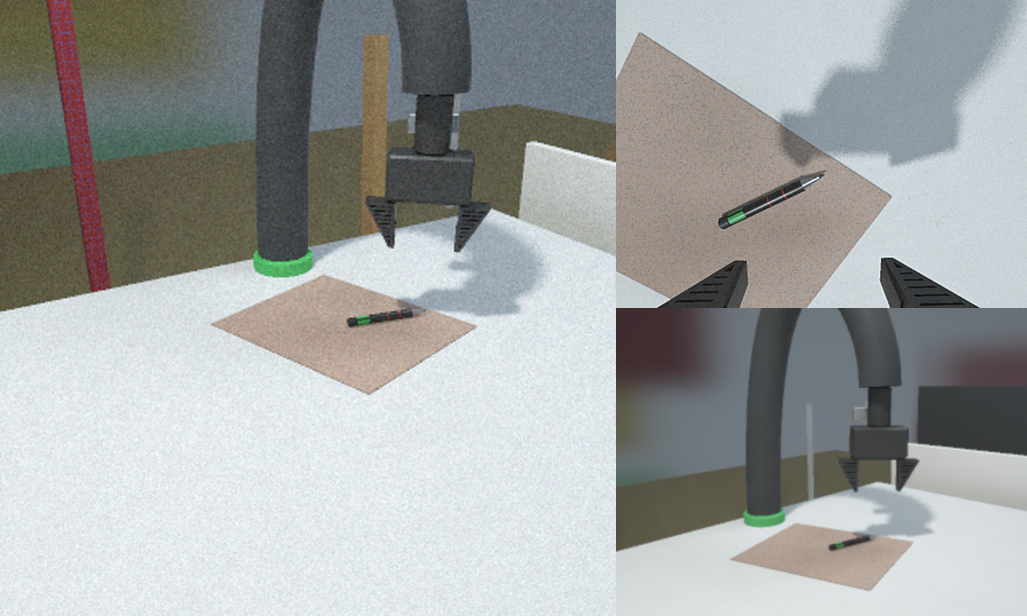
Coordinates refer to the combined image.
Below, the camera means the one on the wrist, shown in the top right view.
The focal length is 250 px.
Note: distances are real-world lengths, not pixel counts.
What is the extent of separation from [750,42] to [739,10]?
0.025 m

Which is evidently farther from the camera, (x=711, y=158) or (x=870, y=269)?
(x=870, y=269)

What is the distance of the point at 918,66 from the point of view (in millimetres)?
209

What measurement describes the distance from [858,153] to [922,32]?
0.114m

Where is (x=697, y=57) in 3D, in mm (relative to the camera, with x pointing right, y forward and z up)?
(-104, 207, 81)

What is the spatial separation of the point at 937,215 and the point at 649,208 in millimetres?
276

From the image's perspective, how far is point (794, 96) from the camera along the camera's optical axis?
214 millimetres

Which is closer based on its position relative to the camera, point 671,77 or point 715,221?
point 671,77

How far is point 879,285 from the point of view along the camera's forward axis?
0.836 feet

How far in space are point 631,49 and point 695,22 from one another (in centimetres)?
5.8

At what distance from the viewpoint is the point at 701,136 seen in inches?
8.62

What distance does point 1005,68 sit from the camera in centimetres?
21.0

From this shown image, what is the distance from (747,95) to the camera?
0.213 metres

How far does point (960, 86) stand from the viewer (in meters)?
0.213

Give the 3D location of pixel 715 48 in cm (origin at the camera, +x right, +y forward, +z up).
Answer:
(-8.8, 20.5, 8.8)

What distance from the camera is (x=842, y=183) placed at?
22.9cm
